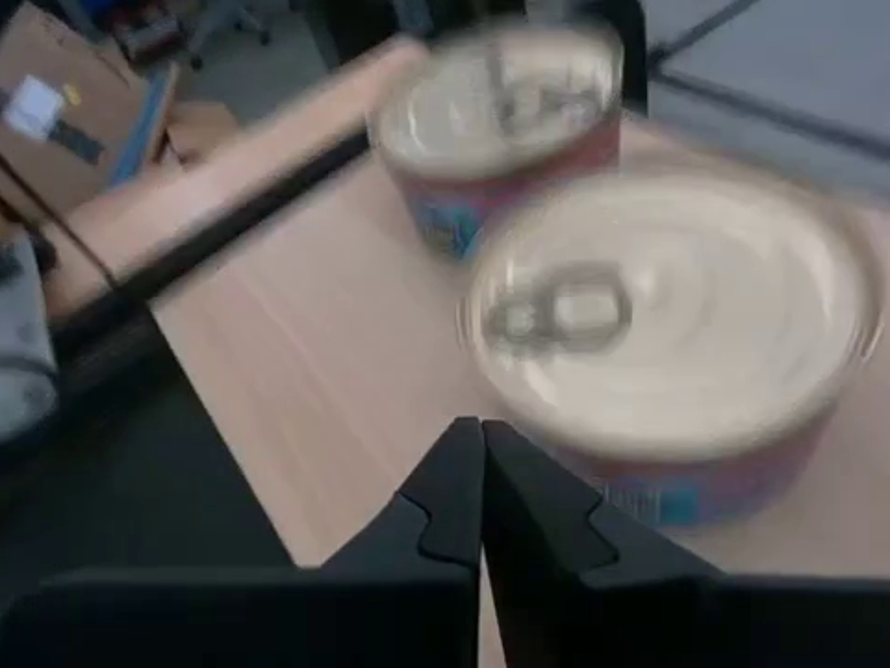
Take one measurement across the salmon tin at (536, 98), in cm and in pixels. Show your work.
True size ≈ 8.8 cm
Edge pixels: (398, 184), (620, 47)
Size in pixels = √((620 - 398)² + (184 - 47)²) = 261 px
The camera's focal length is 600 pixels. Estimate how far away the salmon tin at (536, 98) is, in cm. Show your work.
Distance = focal length × true size / size in pixels = 600 × 8.8 / 261 = 20.2 cm
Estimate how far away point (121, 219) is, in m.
0.410
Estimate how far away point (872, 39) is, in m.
1.668
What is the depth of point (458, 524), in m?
0.066
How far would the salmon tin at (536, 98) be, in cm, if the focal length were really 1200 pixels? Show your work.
Distance = focal length × true size / size in pixels = 1200 × 8.8 / 261 = 40.5 cm
